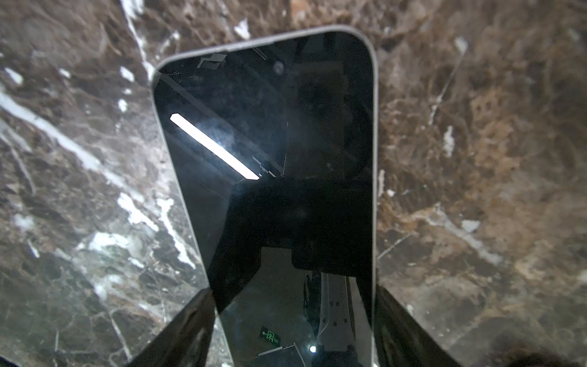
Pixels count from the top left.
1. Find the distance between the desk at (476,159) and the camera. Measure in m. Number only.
0.076
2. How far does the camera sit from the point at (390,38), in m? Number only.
0.066
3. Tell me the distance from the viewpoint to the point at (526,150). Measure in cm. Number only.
7.5
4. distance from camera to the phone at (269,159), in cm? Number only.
7.8
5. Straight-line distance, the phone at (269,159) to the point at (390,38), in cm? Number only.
5.5
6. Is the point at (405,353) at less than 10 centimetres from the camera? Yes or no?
yes
